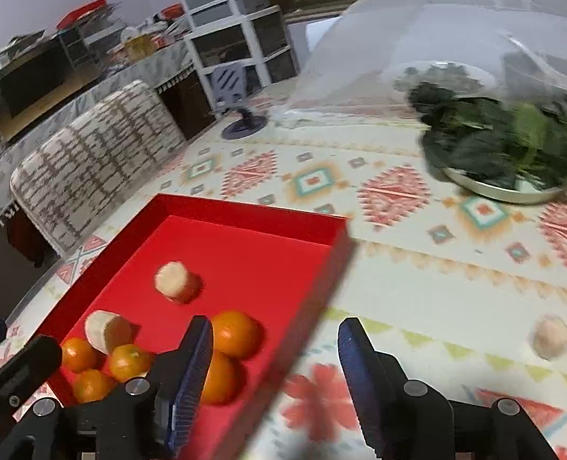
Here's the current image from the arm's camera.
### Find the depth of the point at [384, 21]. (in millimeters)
400

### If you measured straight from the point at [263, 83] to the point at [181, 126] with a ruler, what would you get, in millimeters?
457

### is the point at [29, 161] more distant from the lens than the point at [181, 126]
no

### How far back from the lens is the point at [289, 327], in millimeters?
189

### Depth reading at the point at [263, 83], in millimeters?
1356

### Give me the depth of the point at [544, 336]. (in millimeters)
152

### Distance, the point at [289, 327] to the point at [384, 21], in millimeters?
452

